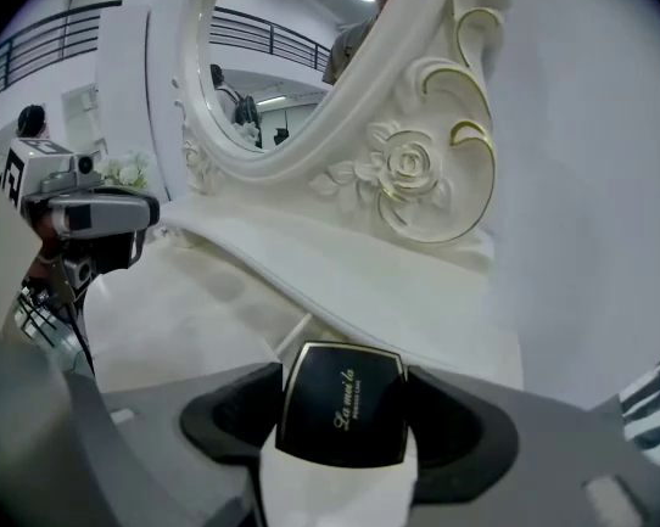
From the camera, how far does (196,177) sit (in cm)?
41.0

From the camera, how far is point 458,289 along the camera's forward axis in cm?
16.4

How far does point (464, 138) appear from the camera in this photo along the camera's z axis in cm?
12.6

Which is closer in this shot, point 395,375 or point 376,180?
point 395,375

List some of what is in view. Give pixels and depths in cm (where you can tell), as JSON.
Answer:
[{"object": "black compact", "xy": [342, 416], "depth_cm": 8.2}, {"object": "ornate white mirror", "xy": [272, 68]}]

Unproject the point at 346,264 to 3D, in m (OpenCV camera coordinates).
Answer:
(0.018, 0.001, 0.198)

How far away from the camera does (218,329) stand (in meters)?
0.23

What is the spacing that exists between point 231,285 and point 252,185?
182 mm

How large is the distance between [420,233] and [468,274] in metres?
0.07

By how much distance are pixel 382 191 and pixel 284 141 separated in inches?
5.93

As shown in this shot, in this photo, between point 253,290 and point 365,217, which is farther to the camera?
point 253,290

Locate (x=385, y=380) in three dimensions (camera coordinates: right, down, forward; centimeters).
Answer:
(3.2, 6.9, 9.3)

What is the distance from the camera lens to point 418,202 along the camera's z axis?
18.1cm

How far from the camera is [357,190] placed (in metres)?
0.22

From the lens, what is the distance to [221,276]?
0.32 m

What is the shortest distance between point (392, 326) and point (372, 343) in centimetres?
2.2

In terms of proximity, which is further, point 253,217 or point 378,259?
point 253,217

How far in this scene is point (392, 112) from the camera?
15.2 cm
